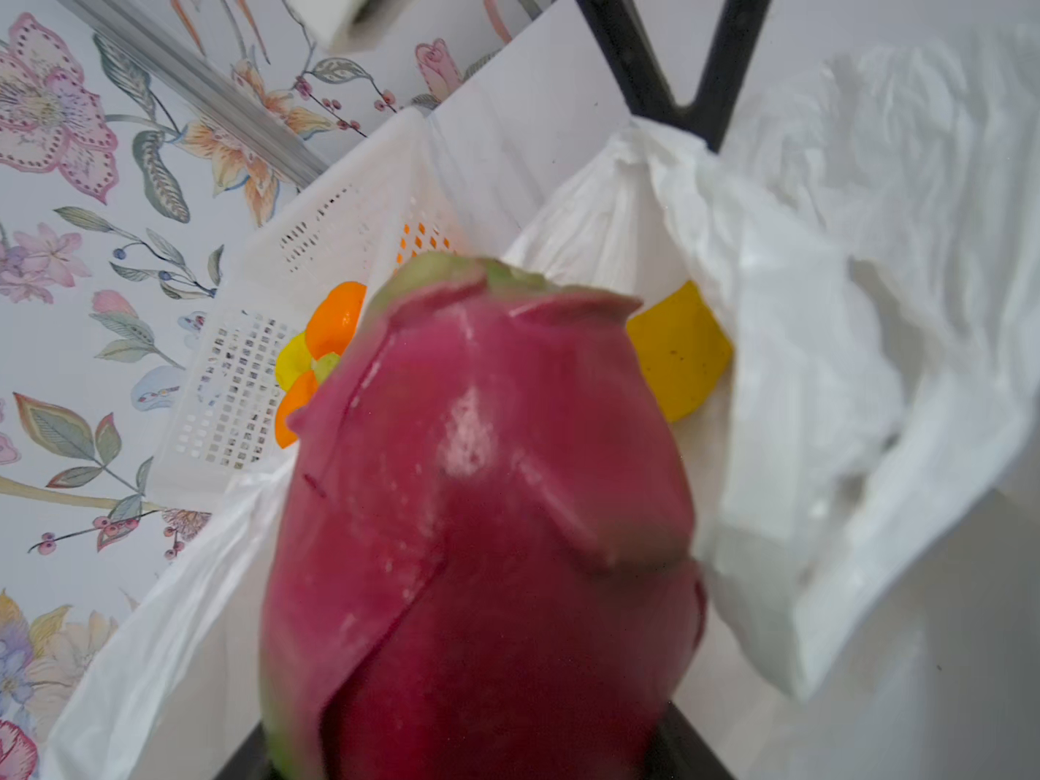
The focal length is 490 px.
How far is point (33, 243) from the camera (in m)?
0.510
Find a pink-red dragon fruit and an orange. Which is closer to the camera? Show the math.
Pink-red dragon fruit: at (473, 479), depth: about 6.1 cm
Orange: at (331, 326), depth: about 42.2 cm
Depths: 6.1 < 42.2
Closer to the camera: pink-red dragon fruit
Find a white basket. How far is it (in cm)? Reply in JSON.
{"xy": [327, 253], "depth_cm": 47.8}
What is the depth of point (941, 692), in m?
0.150
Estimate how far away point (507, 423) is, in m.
0.063
